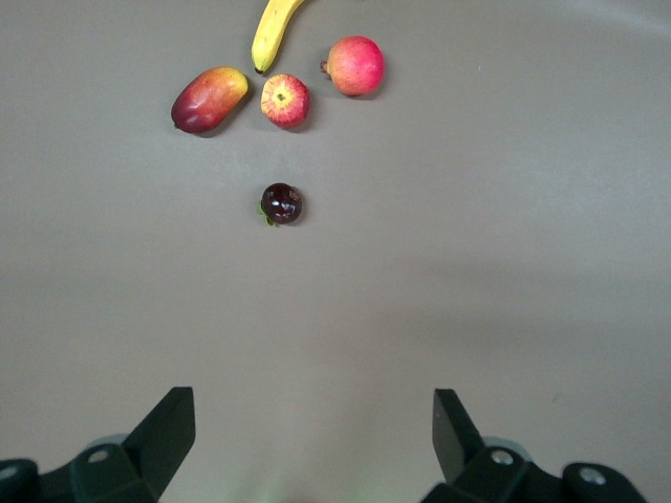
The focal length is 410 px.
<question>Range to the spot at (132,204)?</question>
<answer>about 64.8 centimetres</answer>
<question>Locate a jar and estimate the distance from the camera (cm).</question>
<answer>not in frame</answer>
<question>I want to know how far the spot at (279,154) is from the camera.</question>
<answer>about 62.6 centimetres</answer>
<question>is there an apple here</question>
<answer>yes</answer>
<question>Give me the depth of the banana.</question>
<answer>about 57.0 centimetres</answer>
